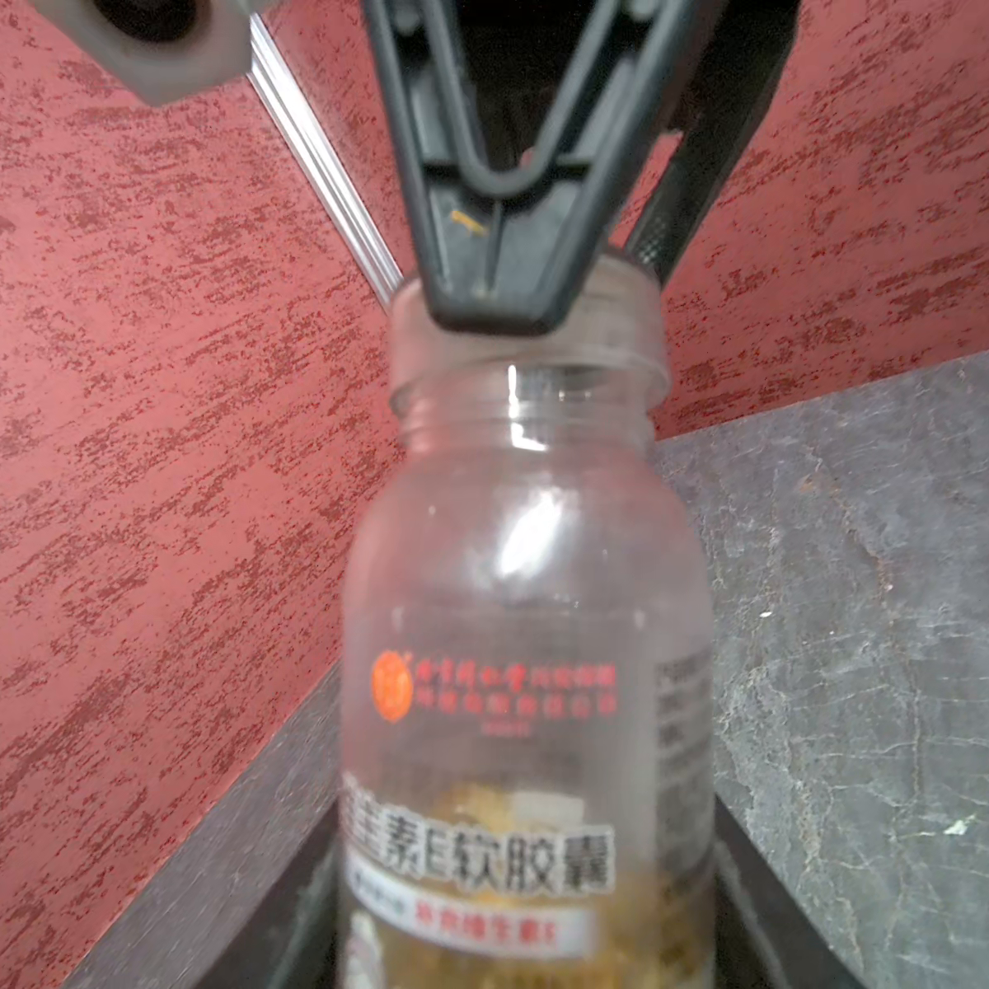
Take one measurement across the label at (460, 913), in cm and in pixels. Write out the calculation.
Actual span ≈ 2.9 cm
Endpoints: (347, 884), (596, 949)
Span in the image = √((596 − 347)² + (949 − 884)²) = 257 px
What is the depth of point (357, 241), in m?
0.724
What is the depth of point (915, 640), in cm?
27.0
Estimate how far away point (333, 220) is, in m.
0.716
